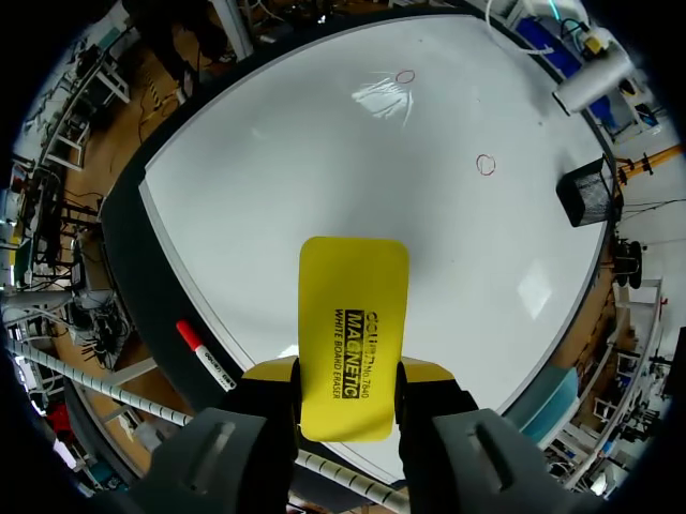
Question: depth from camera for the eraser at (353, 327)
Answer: Approximately 3.6 inches.

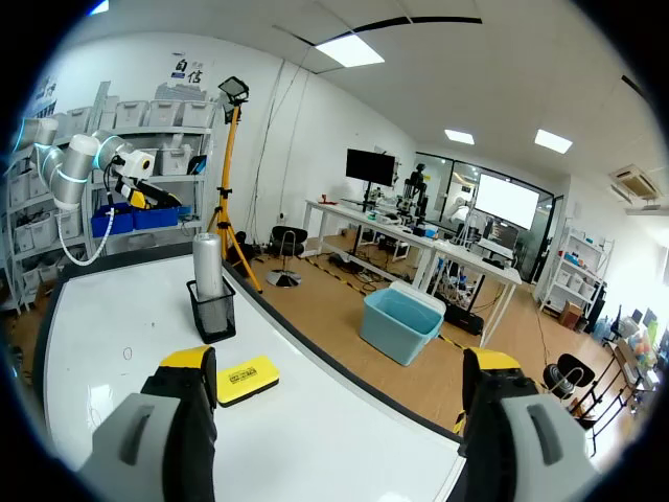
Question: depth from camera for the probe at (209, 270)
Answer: Approximately 12.3 inches.

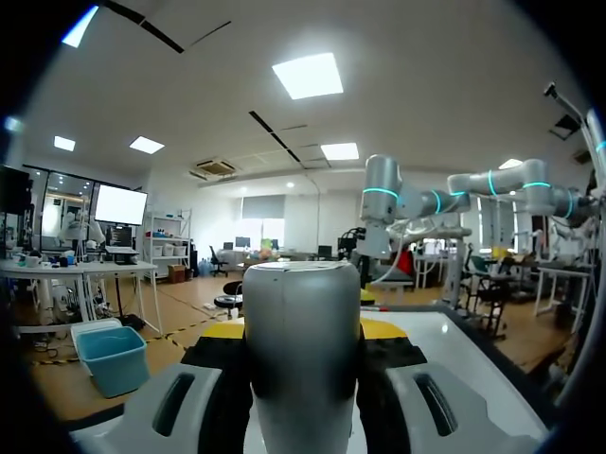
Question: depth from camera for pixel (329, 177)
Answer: Approximately 173.4 inches.

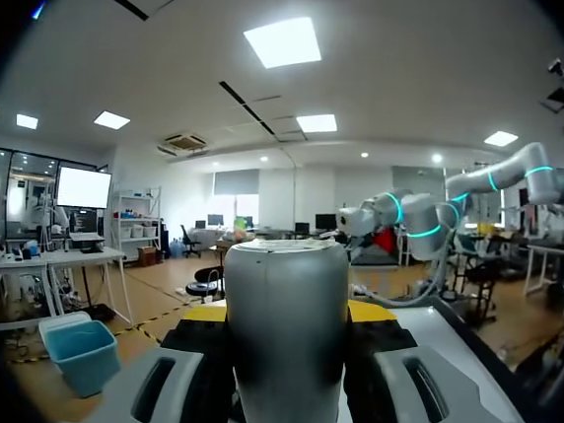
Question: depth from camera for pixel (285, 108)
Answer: Approximately 109.1 inches.

